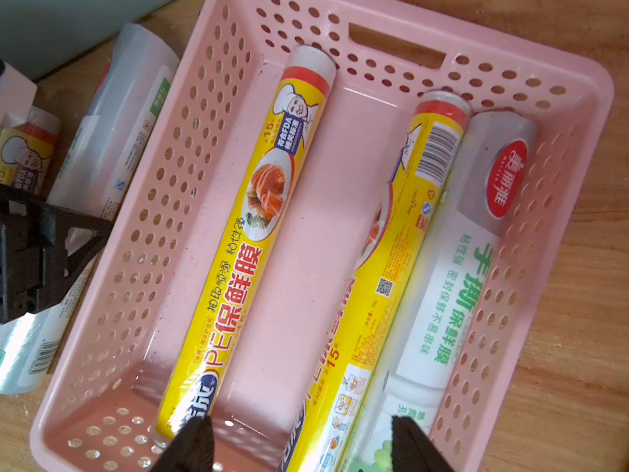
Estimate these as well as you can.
[INFO] side offset the pink basket at column 595, row 102: Right by 6.4in.
[INFO] TCP to the pink basket at column 595, row 102 along tool axis: 5.5in.
[INFO] the pink basket at column 595, row 102 above/below tool axis (wrist cam): Up by 3.1in.
